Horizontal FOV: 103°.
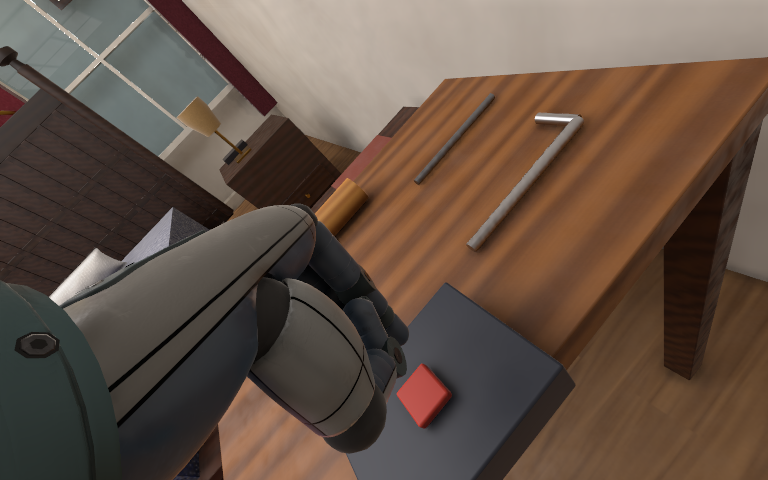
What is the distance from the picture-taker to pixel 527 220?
285mm

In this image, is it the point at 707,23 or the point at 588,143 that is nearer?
the point at 588,143

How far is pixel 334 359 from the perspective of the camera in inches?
3.25

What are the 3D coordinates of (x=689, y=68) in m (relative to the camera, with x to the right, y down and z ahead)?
(0.275, -0.154, 0.277)

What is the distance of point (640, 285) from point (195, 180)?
373.7 cm

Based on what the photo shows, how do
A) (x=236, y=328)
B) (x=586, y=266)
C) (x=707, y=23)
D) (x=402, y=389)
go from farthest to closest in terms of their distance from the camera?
(x=707, y=23)
(x=586, y=266)
(x=402, y=389)
(x=236, y=328)

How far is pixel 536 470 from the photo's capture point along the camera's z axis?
2.564 feet

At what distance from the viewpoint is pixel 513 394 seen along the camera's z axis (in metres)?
0.176

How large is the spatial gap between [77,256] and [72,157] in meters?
0.661

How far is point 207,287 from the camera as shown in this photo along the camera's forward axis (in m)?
0.066

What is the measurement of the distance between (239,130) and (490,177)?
3.605 meters

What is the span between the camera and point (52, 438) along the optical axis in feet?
0.118

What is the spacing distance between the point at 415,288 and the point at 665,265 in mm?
395

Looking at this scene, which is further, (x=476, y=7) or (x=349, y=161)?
(x=349, y=161)

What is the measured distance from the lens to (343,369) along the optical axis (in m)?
0.084

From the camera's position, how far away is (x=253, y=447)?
322 millimetres

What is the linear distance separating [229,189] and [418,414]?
150.02 inches

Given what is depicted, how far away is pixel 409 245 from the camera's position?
1.173ft

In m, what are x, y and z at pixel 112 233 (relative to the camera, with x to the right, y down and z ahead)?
(-1.874, -0.045, 2.129)

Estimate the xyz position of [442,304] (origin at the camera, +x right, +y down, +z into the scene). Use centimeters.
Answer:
(4.5, 5.0, 23.7)

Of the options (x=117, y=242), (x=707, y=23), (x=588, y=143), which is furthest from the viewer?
(x=117, y=242)

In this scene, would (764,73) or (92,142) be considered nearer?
(764,73)

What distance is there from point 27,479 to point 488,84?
52.8 centimetres
